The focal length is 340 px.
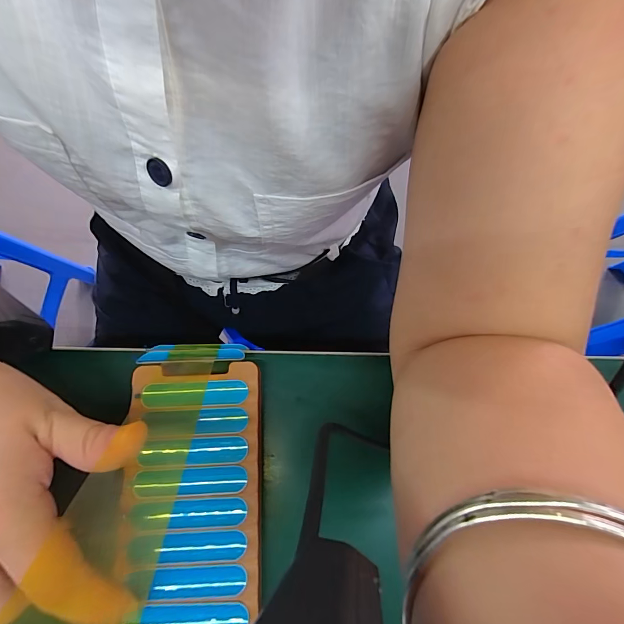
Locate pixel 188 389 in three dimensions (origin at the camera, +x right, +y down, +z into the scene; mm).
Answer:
(-74, 47, 204)

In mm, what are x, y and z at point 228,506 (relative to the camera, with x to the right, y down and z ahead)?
(-46, 106, 185)

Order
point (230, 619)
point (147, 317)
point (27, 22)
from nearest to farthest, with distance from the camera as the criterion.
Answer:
point (27, 22) < point (230, 619) < point (147, 317)

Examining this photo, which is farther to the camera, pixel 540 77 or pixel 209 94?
pixel 209 94

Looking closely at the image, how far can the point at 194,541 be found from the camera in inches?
7.09

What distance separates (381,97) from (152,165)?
12.1 cm

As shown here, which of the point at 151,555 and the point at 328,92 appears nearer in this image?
the point at 328,92

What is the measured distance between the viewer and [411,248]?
0.174 metres

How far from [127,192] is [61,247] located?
3.320ft

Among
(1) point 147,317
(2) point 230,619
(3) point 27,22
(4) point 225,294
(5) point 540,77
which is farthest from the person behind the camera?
(1) point 147,317

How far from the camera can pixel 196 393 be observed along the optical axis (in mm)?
204

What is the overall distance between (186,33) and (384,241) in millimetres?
338

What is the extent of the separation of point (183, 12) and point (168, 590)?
0.875 feet

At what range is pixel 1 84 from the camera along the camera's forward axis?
16.5cm

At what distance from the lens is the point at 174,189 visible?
0.623ft

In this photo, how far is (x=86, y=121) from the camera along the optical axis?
165 mm

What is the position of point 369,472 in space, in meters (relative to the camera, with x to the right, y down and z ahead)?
(0.045, 0.126, 0.265)

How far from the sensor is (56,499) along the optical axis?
0.154m

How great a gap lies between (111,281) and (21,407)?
32.7 centimetres

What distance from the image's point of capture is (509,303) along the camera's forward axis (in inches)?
5.27

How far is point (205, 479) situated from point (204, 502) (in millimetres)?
12

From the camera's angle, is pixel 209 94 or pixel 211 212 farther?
pixel 211 212

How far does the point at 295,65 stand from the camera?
0.138 m
